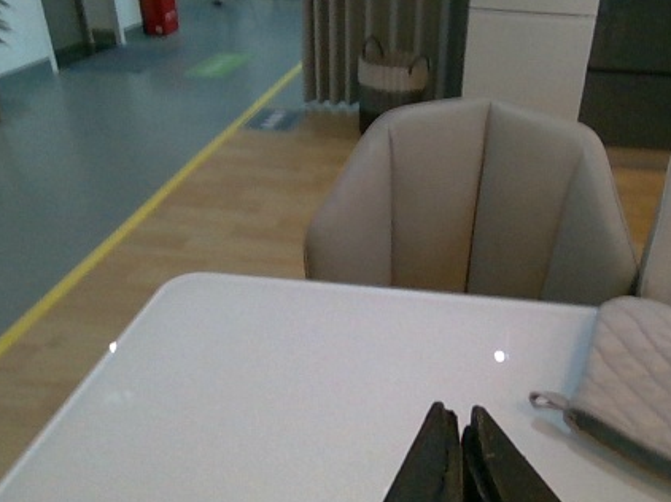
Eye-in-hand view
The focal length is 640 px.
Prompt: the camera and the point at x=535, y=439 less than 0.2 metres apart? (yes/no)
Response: No.

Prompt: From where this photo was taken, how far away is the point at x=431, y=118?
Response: 0.930 metres.

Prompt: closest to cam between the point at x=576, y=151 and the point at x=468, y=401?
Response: The point at x=468, y=401.

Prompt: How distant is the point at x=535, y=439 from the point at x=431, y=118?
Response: 0.526 metres.

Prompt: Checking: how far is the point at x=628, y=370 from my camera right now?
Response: 0.578 metres.

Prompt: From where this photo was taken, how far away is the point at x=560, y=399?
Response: 0.570 metres.

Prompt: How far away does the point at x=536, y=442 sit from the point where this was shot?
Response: 0.548 metres.

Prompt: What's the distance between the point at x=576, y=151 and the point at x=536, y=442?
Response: 0.467 metres.

